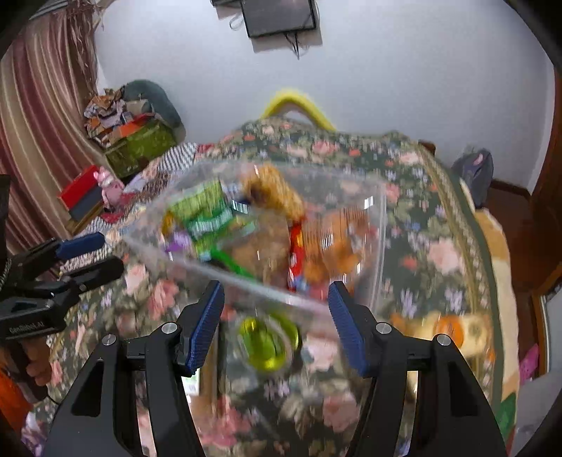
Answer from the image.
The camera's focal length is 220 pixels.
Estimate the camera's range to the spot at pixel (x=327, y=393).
about 14.0 centimetres
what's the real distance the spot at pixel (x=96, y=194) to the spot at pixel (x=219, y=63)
about 108.5 centimetres
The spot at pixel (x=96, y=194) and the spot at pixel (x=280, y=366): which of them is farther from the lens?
the spot at pixel (x=96, y=194)
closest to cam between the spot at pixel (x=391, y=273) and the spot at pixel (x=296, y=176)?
the spot at pixel (x=391, y=273)
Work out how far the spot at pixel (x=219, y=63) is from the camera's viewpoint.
about 106.1 centimetres
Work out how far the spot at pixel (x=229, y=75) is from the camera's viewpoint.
about 111.4 centimetres
